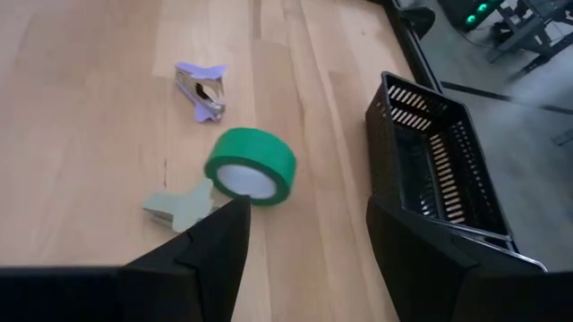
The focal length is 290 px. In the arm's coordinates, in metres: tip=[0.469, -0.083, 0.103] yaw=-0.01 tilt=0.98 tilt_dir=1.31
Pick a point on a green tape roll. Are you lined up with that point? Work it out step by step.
Green tape roll: pixel (252, 161)
Where the gripper would land if lowered straight down: (242, 272)
Offset right in the image: about -0.012 m (as if seen from straight overhead; perspective puts the point's pixel right of the landing spot)
Offset up in the image: about 0.056 m
Image right, in the arm's axes = (cos(yaw), sin(yaw)) = (cos(-0.01), sin(-0.01)) = (1.000, -0.010)
Image up, in the arm's axes = (-sin(yaw), cos(yaw)) = (0.010, 1.000)
Move = offset right * image right + offset up * image up = -0.012 * (1.000, -0.010) + 0.056 * (0.010, 1.000) = (-0.011, 0.056) m
Target = tip + move = (0.469, -0.083) + (-0.011, 0.056) = (0.458, -0.027) m
Distance to move = sqrt((-0.011)^2 + 0.056^2) = 0.057 m
Lined up (within 0.02 m)? 0.057 >= 0.02, so no
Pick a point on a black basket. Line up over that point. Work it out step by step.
Black basket: pixel (428, 170)
Where the gripper would land if lowered straight down: (242, 272)
Offset right in the image: about 0.199 m
Offset up in the image: about 0.123 m
Image right, in the arm's axes = (cos(yaw), sin(yaw)) = (cos(-0.01), sin(-0.01)) = (1.000, -0.010)
Image up, in the arm's axes = (-sin(yaw), cos(yaw)) = (0.010, 1.000)
Move = offset right * image right + offset up * image up = 0.199 * (1.000, -0.010) + 0.123 * (0.010, 1.000) = (0.200, 0.121) m
Target = tip + move = (0.469, -0.083) + (0.200, 0.121) = (0.669, 0.038) m
Distance to move = sqrt(0.200^2 + 0.121^2) = 0.234 m
Lined up already (within 0.02 m)? 0.234 >= 0.02, so no
